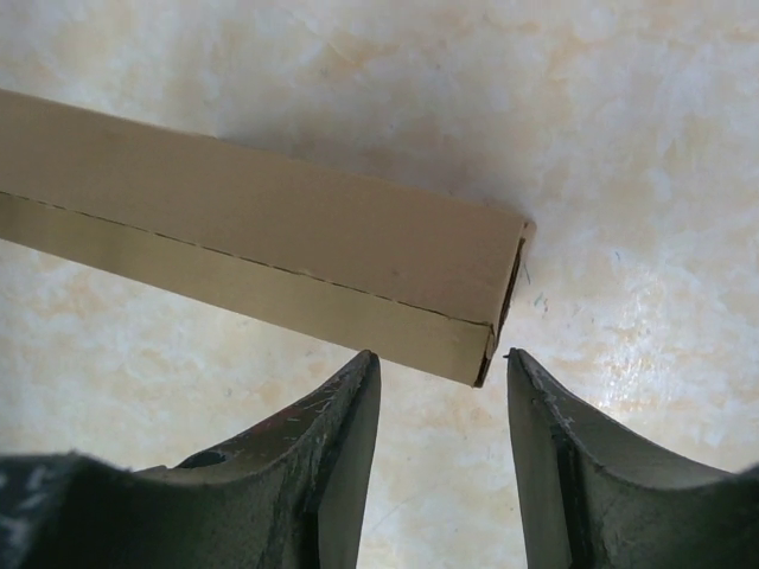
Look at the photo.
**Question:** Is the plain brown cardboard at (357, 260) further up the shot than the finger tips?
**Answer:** yes

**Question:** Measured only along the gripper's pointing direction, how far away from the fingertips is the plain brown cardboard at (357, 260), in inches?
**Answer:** 2.1 inches

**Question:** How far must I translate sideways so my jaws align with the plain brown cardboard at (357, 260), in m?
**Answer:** 0.034 metres to the left

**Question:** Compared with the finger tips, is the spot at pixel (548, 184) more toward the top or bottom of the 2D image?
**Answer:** top

